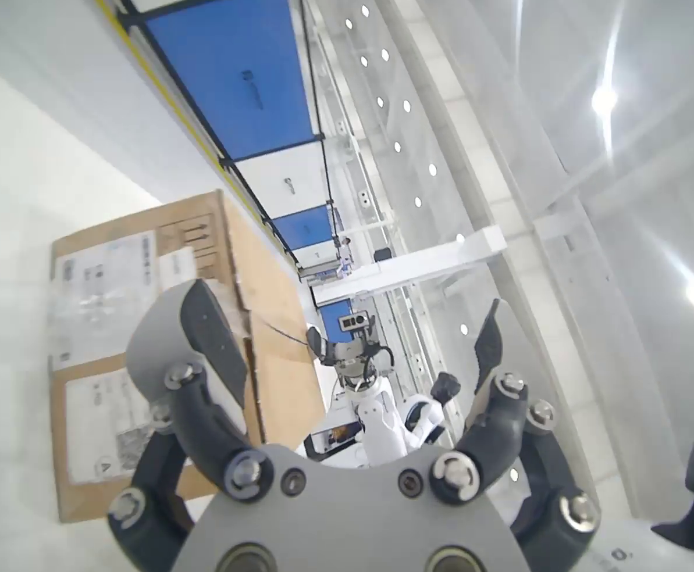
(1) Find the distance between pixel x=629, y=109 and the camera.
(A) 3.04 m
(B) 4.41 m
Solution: A
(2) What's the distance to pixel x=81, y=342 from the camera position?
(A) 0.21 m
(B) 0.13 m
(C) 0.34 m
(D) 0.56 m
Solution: A
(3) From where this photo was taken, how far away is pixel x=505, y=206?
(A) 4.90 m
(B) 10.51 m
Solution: A
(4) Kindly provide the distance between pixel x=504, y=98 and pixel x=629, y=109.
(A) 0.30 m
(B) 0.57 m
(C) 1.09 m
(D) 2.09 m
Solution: D
